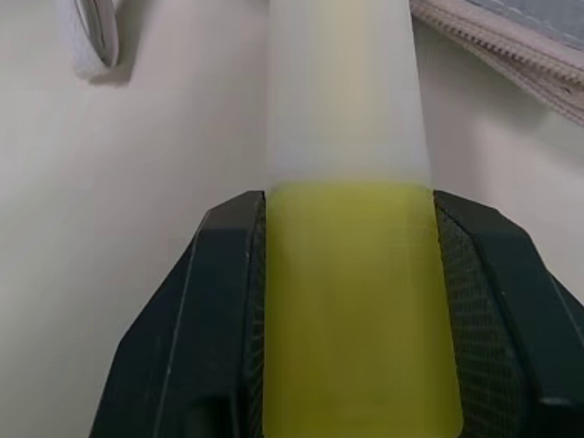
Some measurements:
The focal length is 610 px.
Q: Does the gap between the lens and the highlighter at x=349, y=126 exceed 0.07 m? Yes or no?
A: yes
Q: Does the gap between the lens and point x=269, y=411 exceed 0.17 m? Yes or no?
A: no
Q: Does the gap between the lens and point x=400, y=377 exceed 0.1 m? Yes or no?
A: no
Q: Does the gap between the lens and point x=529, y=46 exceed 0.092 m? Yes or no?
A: yes
